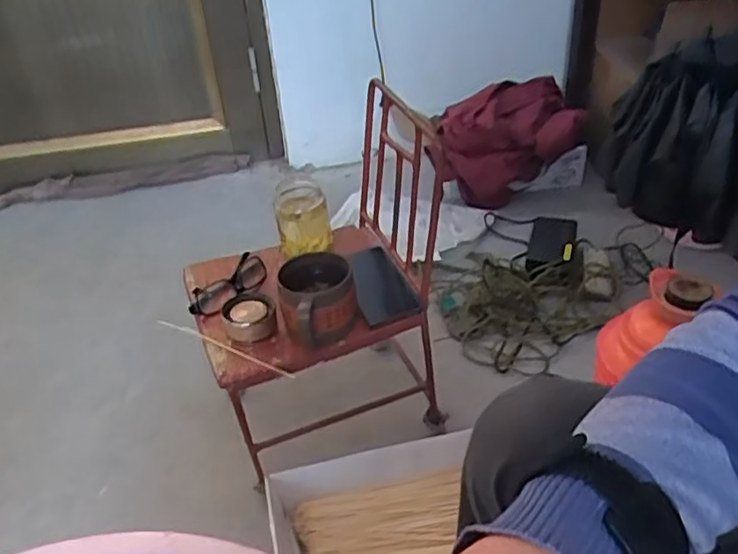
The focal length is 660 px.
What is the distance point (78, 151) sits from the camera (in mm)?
1650

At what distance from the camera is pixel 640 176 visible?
1.02 meters

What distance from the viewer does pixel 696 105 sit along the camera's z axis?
38.02 inches

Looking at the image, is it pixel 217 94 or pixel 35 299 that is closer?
pixel 35 299

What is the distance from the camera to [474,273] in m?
1.27

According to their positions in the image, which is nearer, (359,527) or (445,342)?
(359,527)

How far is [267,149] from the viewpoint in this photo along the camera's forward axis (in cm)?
168.6

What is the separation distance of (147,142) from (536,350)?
1121mm

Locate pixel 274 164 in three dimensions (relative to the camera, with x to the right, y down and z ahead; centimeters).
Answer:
(-24.7, -29.5, 171.3)

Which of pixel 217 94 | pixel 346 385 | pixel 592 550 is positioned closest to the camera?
pixel 592 550

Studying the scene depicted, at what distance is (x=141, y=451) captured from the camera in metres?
1.02

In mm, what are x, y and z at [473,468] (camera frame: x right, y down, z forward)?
(65, 120, 412)

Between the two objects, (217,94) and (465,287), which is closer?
(465,287)

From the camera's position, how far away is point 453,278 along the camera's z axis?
4.144 feet

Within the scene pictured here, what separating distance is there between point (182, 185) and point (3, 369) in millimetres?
582

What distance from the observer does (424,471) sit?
851 mm

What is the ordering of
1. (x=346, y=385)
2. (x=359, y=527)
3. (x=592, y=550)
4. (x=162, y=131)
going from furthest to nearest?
(x=162, y=131) > (x=346, y=385) > (x=359, y=527) > (x=592, y=550)

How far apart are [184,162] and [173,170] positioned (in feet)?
0.22

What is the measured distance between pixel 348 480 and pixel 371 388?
259mm

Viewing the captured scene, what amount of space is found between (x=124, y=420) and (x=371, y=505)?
44.9cm

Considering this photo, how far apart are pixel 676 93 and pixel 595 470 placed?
3.015 feet

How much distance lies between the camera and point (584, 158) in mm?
1541

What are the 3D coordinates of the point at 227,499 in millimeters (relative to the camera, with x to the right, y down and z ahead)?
(-194, 305, 900)
